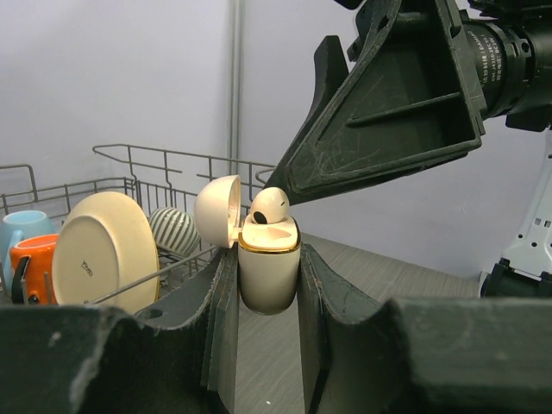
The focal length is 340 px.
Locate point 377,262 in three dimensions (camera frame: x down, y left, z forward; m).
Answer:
(0.125, -0.233, 0.785)

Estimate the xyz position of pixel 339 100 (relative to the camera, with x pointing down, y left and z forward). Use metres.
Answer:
(-0.045, -0.026, 0.139)

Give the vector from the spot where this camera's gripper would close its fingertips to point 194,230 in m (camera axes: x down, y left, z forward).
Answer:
(0.021, 0.145, 0.461)

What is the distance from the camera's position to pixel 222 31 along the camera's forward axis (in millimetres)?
931

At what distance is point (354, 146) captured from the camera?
0.140 meters

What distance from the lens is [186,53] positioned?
852 millimetres

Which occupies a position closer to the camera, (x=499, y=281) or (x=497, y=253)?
(x=499, y=281)

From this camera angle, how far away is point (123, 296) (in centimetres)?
36.2

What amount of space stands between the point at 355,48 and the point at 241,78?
2.741 feet

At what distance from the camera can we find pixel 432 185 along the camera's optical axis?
0.763m

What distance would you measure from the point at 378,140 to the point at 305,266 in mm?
66

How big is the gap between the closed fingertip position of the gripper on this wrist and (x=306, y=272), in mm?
46

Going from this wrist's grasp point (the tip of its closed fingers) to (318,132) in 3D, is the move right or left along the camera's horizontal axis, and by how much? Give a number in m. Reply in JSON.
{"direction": "right", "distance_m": 0.020}

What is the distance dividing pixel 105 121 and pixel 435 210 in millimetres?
758

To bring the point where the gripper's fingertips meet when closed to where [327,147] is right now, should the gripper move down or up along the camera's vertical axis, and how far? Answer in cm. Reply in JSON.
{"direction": "up", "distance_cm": 4.3}

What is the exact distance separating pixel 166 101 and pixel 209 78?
156mm

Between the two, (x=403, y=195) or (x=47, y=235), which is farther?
(x=403, y=195)

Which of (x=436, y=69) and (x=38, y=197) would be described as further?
(x=38, y=197)

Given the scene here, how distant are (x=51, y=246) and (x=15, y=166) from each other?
24.3cm

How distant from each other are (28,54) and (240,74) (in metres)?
0.532

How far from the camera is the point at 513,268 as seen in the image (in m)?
0.429

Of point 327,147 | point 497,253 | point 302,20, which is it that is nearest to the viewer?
point 327,147

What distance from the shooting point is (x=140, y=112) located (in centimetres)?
78.6

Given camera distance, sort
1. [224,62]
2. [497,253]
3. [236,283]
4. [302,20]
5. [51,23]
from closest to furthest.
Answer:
[236,283], [51,23], [497,253], [302,20], [224,62]

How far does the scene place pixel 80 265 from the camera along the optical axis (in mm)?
404

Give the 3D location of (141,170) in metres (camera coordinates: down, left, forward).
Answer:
(-0.093, 0.327, 0.818)

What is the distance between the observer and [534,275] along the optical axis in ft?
1.358
